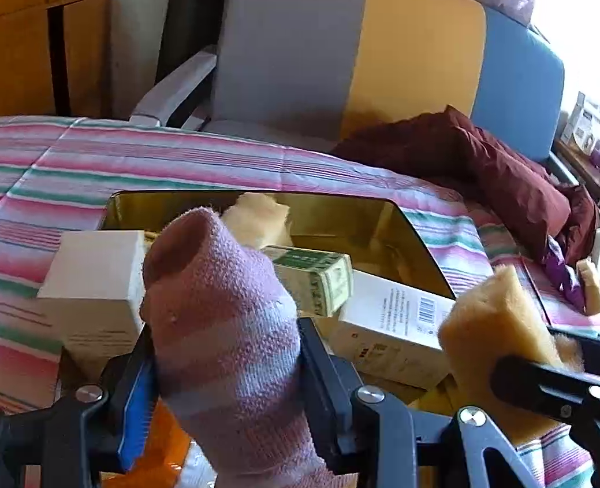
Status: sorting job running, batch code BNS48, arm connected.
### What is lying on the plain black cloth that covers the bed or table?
The cloth isn't plain black; it has pink, green and white stripes, and a gold container with boxes in it is lying on it.

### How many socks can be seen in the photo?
There is one sock in the photo.

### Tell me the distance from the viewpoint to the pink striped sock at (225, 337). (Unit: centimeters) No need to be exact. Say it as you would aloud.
eight centimetres

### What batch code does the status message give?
The batch code is BNS48.

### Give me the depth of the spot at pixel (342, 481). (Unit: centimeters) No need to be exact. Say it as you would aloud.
eleven centimetres

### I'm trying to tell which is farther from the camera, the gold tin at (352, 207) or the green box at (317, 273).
the gold tin

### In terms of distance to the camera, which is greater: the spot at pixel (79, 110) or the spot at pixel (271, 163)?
the spot at pixel (79, 110)

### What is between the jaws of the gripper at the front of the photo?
A pink sock with paler stripes is between the jaws.

